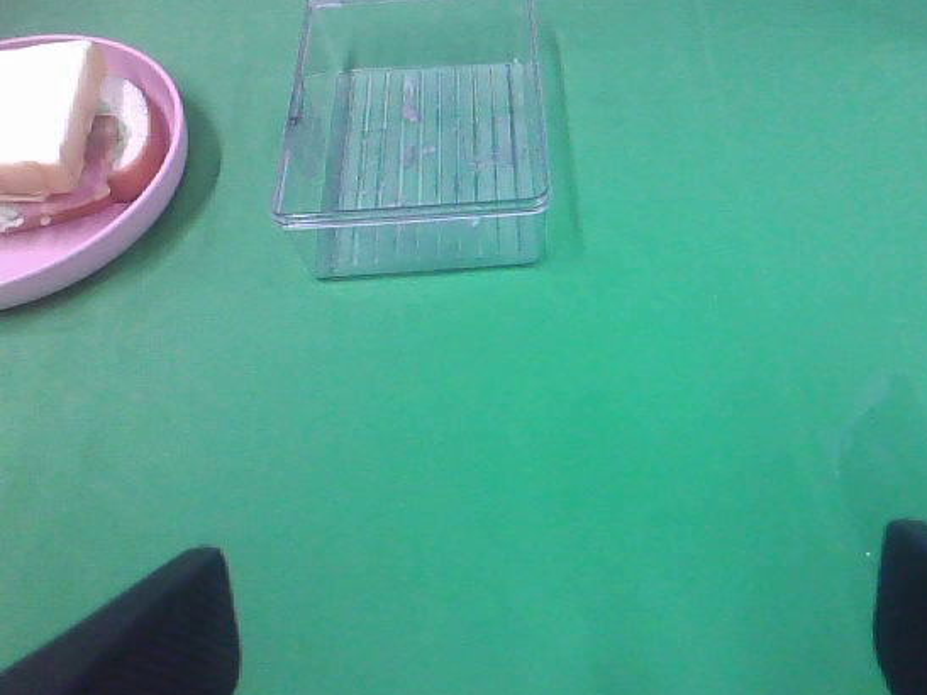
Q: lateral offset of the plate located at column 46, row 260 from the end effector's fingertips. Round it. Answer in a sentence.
The lateral move that lines the hand up with the plate located at column 46, row 260 is 25 cm left.
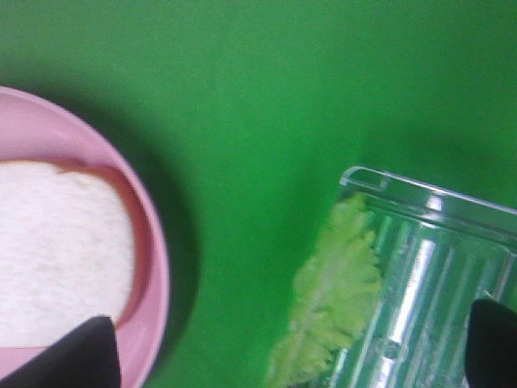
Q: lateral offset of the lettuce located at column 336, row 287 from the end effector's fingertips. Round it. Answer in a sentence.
The lateral move that lines the hand up with the lettuce located at column 336, row 287 is 3 cm right.
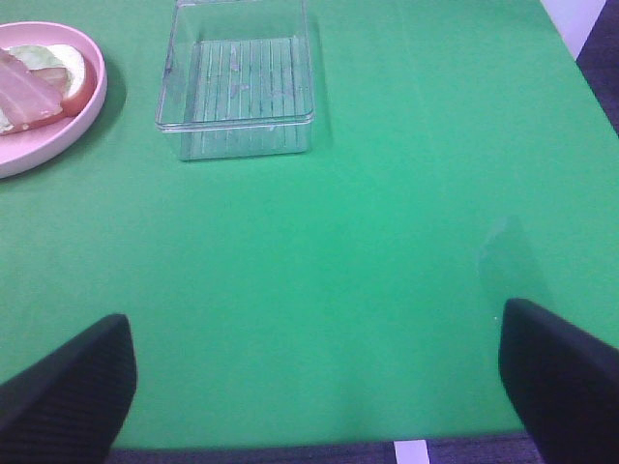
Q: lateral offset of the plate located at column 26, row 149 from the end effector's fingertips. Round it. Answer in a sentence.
The lateral move that lines the hand up with the plate located at column 26, row 149 is 25 cm left.
